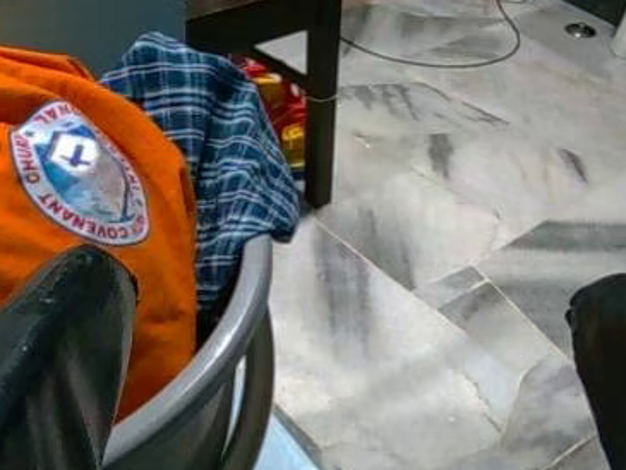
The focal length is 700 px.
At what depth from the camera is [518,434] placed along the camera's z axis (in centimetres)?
94.7

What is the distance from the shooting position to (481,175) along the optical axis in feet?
4.484

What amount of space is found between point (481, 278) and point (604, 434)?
1.099 meters

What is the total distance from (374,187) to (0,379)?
1.280 m

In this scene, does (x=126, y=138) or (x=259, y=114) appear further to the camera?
(x=259, y=114)

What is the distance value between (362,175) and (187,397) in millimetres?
1084

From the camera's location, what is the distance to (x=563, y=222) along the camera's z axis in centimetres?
127.5

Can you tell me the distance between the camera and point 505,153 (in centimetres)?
142.5

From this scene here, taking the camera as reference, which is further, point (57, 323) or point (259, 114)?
point (259, 114)

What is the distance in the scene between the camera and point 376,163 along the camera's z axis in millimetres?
1385

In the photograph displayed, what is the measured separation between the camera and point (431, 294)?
1.135m

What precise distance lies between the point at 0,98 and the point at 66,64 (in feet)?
0.191

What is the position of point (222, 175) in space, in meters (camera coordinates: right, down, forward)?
(-0.054, -0.034, 0.416)

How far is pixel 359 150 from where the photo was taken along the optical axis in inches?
55.79

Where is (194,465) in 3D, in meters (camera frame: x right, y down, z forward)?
(-0.069, 0.135, 0.397)

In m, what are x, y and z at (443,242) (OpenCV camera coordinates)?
(0.229, 0.016, 1.225)

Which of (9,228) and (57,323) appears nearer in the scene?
(57,323)

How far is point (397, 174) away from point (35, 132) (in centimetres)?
107.9

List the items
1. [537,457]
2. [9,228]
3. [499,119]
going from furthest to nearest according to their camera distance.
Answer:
[499,119], [537,457], [9,228]

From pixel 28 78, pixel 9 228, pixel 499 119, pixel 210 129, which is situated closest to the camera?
pixel 9 228

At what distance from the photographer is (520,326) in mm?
1088

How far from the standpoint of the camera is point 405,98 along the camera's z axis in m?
1.565
